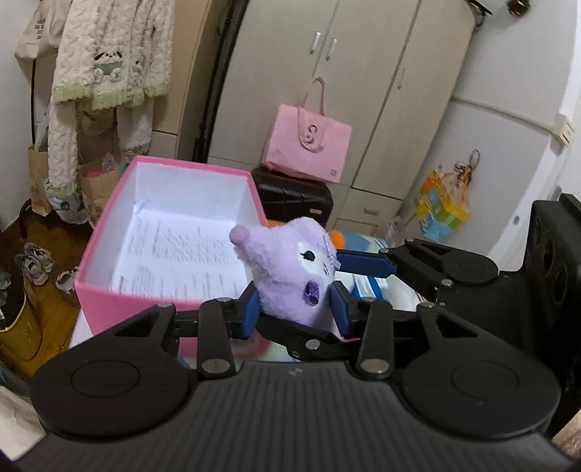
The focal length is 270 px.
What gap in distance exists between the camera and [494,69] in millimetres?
807

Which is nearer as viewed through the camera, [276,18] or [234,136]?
[276,18]

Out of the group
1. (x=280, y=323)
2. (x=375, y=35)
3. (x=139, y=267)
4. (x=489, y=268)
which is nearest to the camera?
(x=280, y=323)

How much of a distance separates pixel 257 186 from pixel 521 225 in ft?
3.339

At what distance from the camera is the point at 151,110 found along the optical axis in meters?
1.029

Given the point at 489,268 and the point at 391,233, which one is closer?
the point at 489,268

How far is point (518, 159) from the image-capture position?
70.8cm

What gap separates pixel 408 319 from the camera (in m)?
0.090

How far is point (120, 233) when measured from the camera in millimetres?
336

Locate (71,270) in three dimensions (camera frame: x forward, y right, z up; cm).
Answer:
(87.8, -97.0, -20.2)

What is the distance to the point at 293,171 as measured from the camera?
3.486ft

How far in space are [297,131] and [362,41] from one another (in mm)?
494

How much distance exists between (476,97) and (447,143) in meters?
0.291

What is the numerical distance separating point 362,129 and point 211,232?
0.939 meters

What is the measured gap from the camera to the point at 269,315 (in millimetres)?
136

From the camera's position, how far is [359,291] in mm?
429

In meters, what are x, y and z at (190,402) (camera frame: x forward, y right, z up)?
(0.045, -0.022, -0.038)

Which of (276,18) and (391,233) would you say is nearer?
(276,18)

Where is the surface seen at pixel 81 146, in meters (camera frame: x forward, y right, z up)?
(1.031, -1.085, 0.397)

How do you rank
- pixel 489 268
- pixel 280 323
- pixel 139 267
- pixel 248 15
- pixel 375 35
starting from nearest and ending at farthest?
pixel 280 323, pixel 489 268, pixel 139 267, pixel 248 15, pixel 375 35

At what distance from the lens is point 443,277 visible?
17.1 centimetres

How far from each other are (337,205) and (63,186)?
1223mm

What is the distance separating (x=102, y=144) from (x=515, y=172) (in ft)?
5.888
